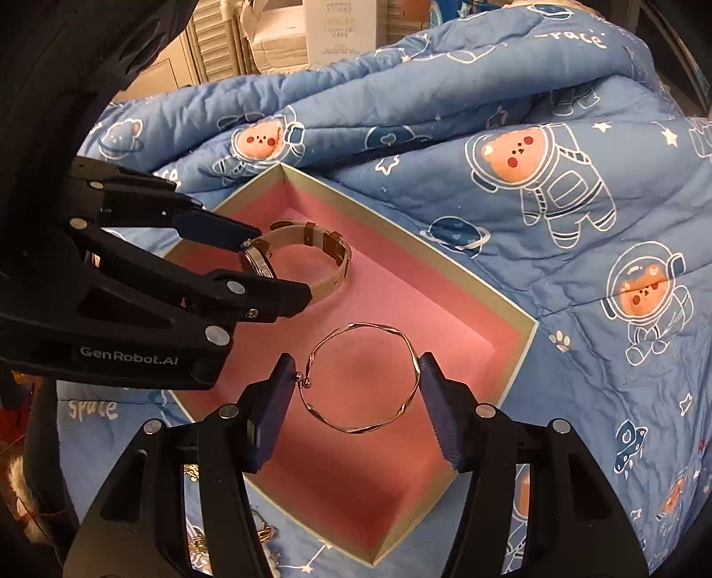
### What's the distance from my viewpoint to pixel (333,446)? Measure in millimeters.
Looks like 140 millimeters.

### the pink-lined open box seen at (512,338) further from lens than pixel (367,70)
nope

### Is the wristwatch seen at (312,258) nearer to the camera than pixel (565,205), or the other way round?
It looks like pixel (565,205) is nearer.

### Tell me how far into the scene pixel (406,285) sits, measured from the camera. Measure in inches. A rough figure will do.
Roughly 7 inches.

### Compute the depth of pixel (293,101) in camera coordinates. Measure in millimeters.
Maybe 204 millimeters.

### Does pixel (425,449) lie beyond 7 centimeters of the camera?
yep

